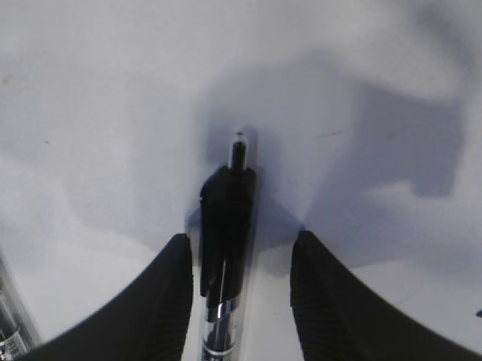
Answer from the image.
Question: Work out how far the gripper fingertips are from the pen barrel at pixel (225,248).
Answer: 0.5 inches

